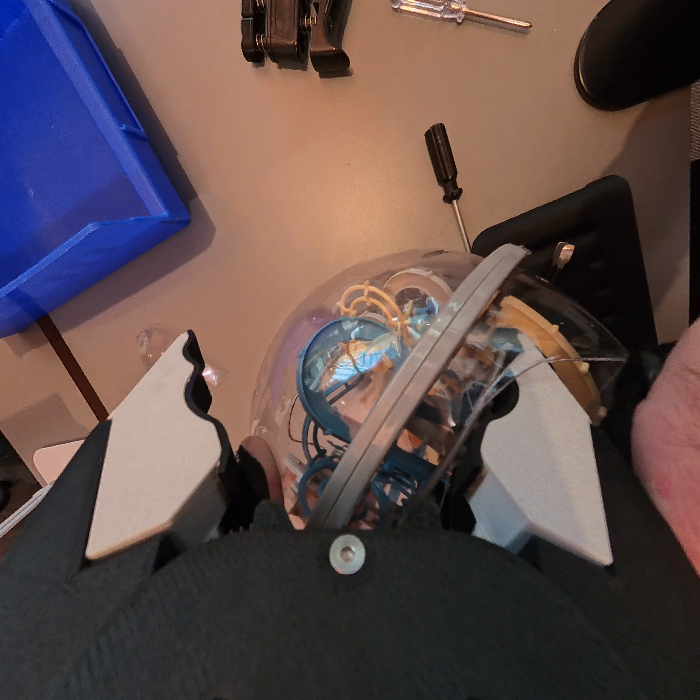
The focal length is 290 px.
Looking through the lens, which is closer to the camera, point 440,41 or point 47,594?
point 47,594

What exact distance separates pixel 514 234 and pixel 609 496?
0.204 metres

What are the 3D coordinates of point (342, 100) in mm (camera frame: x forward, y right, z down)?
(220, -6, -187)

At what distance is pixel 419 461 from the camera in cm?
9.3

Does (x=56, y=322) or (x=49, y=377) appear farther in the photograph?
(x=49, y=377)

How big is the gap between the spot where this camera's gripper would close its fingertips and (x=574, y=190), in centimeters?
20.6

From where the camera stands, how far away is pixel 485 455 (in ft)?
0.227

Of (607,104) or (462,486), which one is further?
(607,104)

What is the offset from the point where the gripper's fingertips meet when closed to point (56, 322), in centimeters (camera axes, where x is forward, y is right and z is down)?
(16.9, -32.1, -1.5)

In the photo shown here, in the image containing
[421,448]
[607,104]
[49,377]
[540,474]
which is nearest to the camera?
[540,474]

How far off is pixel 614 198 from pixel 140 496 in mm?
290

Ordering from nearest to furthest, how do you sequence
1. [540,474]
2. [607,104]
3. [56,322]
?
1. [540,474]
2. [607,104]
3. [56,322]

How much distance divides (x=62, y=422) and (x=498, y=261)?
0.505 metres

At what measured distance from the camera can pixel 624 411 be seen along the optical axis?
8.5 cm

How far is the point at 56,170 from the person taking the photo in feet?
0.873

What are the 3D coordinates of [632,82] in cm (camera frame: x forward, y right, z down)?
(18.9, 18.2, -17.2)

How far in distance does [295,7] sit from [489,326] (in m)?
0.250

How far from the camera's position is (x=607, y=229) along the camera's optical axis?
0.202 m

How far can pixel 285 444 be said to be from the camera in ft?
0.366

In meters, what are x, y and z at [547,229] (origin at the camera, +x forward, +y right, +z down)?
(0.209, 0.141, -0.086)

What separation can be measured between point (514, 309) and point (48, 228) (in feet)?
1.339

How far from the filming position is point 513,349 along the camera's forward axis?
0.104 meters

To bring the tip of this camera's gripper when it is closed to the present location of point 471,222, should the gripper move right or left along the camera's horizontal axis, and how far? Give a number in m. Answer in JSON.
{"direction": "right", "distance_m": 0.097}

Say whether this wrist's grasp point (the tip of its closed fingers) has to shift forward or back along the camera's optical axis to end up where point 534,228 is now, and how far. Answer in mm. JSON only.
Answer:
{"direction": "forward", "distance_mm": 60}

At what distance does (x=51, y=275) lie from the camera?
0.208 meters

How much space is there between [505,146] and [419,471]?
0.241 m

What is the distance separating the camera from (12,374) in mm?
354
